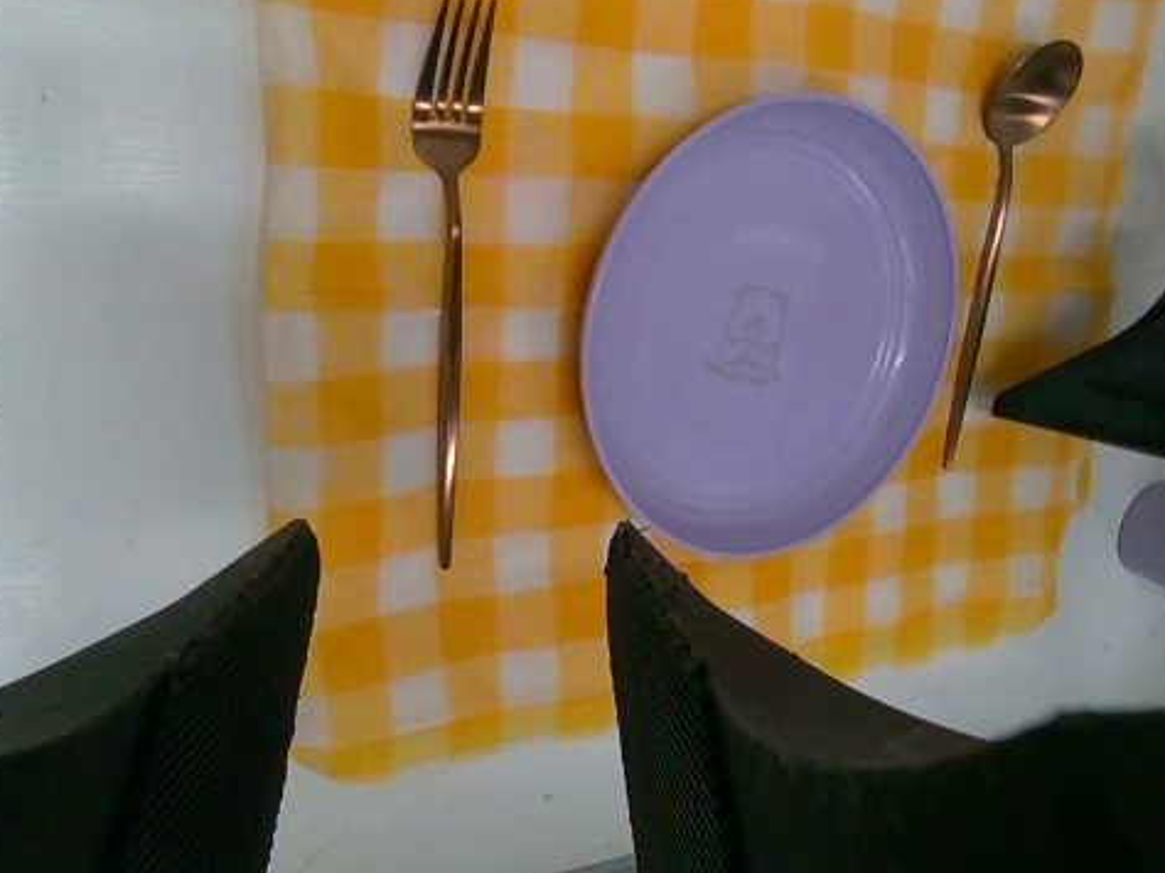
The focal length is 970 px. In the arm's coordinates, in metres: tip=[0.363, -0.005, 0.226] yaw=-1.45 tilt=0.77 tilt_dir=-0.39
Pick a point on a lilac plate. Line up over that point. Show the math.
Lilac plate: at (775, 284)
Where the gripper would land: (220, 348)
Gap right in the picture ≈ 0.239 m
Gap up in the picture ≈ 0.016 m
Picture right, in the arm's axes = (cos(yaw), sin(yaw)) = (cos(-1.45), sin(-1.45)) = (0.121, -0.993)
Picture up, in the arm's axes = (-sin(yaw), cos(yaw)) = (0.993, 0.121)
Move = gap right · picture right + gap up · picture up = 0.239 · (0.121, -0.993) + 0.016 · (0.993, 0.121) = (0.045, -0.235) m
Goal = tip + move = (0.363, -0.005) + (0.045, -0.235) = (0.408, -0.240) m
Distance to move = √(0.045² + (-0.235)²) = 0.239 m
Lined up already (within 0.02 m)? 0.239 ≥ 0.02, so no
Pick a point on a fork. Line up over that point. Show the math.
Fork: at (448, 102)
Where the gripper would land: (220, 348)
Gap right in the picture ≈ 0.083 m
Gap up in the picture ≈ 0.086 m
Picture right, in the arm's axes = (cos(yaw), sin(yaw)) = (cos(-1.45), sin(-1.45)) = (0.121, -0.993)
Picture up, in the arm's axes = (-sin(yaw), cos(yaw)) = (0.993, 0.121)
Move = gap right · picture right + gap up · picture up = 0.083 · (0.121, -0.993) + 0.086 · (0.993, 0.121) = (0.095, -0.072) m
Goal = tip + move = (0.363, -0.005) + (0.095, -0.072) = (0.458, -0.077) m
Distance to move = √(0.095² + (-0.072)²) = 0.119 m
Lined up already (within 0.02 m)? 0.119 ≥ 0.02, so no
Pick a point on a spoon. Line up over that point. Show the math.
Spoon: at (1038, 87)
Where the gripper would land: (220, 348)
Gap right in the picture ≈ 0.375 m
Gap up in the picture ≈ 0.106 m
Picture right, in the arm's axes = (cos(yaw), sin(yaw)) = (cos(-1.45), sin(-1.45)) = (0.121, -0.993)
Picture up, in the arm's axes = (-sin(yaw), cos(yaw)) = (0.993, 0.121)
Move = gap right · picture right + gap up · picture up = 0.375 · (0.121, -0.993) + 0.106 · (0.993, 0.121) = (0.151, -0.360) m
Goal = tip + move = (0.363, -0.005) + (0.151, -0.360) = (0.514, -0.365) m
Distance to move = √(0.151² + (-0.360)²) = 0.390 m
Lined up already (within 0.02 m)? 0.390 ≥ 0.02, so no
